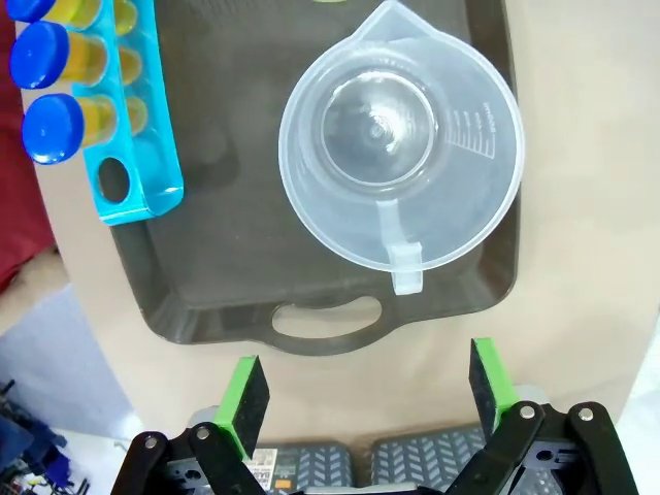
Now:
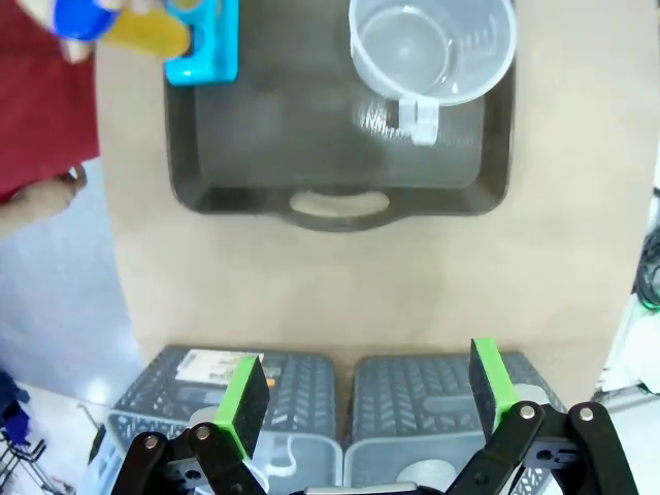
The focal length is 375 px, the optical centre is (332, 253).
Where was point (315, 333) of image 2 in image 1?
[323, 426]
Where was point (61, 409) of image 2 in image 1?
[98, 449]
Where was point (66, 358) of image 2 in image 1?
[95, 401]
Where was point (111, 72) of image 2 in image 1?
[56, 195]
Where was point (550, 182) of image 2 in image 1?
[563, 248]
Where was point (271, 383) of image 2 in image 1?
[286, 484]
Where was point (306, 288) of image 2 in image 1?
[307, 390]
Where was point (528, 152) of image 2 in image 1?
[537, 221]
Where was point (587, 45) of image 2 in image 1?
[600, 75]
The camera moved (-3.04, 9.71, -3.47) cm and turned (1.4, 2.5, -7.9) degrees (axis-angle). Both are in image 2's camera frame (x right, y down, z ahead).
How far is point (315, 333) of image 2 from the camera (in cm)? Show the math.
Same point in image 1: (323, 426)
Lens distortion: too large to triangulate
Depth by eye ≈ 38.3 cm
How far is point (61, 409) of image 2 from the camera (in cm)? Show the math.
Same point in image 1: (98, 449)
Lens distortion: too large to triangulate
Depth by eye ≈ 182.2 cm
